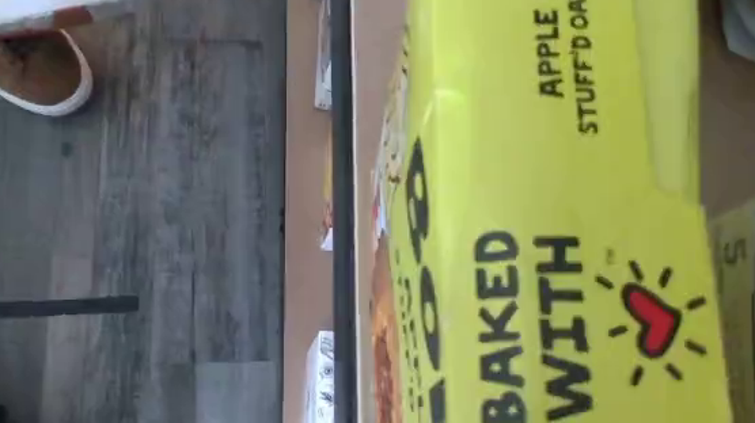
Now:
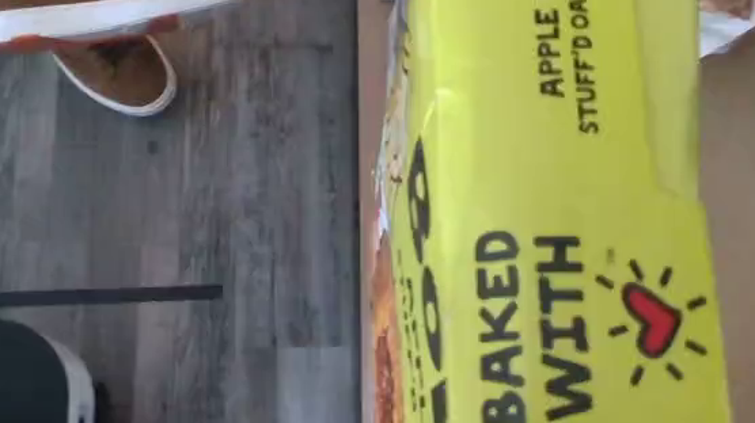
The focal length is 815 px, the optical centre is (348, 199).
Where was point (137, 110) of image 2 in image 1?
[49, 109]
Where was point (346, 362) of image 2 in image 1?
[271, 377]
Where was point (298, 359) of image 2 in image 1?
[218, 375]
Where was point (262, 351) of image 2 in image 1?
[180, 367]
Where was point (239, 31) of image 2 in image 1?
[164, 26]
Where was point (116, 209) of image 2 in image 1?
[25, 215]
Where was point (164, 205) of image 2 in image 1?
[78, 211]
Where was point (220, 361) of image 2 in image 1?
[135, 378]
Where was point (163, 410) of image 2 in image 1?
out of view
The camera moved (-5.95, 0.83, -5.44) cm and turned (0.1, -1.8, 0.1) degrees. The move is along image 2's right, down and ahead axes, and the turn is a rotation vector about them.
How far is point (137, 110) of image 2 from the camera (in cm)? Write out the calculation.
Same point in image 1: (49, 109)
Lens distortion: small
With the camera's turn undone = (49, 109) rotated by (-0.1, 1.8, -0.1) degrees = (78, 112)
Parallax in x = 78 - 137 = -59 px
Pixels from centre = 78 - 348 = -270 px
Depth = (focal length · move right - pixels from centre · move ahead) / parallax = (815 · (-5.95) - (-270) · (-5.44)) / (-59) = (-4849.25 - 1468.8) / (-59) = -6318.05 / (-59) = 107.1 cm
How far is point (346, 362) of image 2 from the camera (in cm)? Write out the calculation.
Same point in image 1: (271, 377)
Lens distortion: small
With the camera's turn undone = (271, 377) rotated by (-0.1, 1.8, -0.1) degrees = (297, 378)
Parallax in x = 297 - 346 = -49 px
Pixels from centre = 297 - 348 = -51 px
Depth = (focal length · move right - pixels from centre · move ahead) / parallax = (815 · (-5.95) - (-51) · (-5.44)) / (-49) = (-4849.25 - 277.44) / (-49) = -5126.69 / (-49) = 104.6 cm
